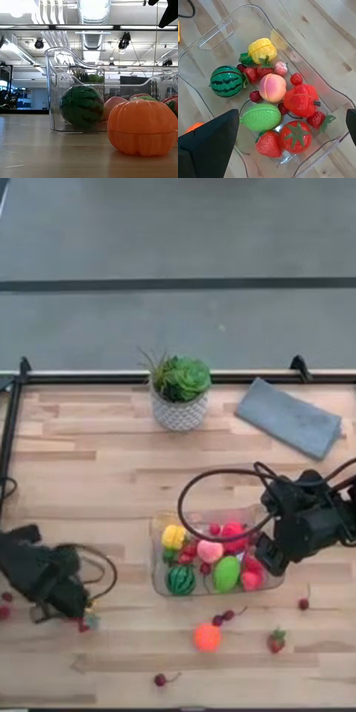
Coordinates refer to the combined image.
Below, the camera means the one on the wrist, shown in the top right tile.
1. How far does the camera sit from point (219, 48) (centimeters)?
38.7 cm
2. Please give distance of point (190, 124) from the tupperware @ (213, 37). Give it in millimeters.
205 mm
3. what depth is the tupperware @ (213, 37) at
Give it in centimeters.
39.8 cm
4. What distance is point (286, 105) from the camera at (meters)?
0.287 m
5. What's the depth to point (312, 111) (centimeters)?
26.8 cm
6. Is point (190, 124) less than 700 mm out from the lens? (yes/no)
yes
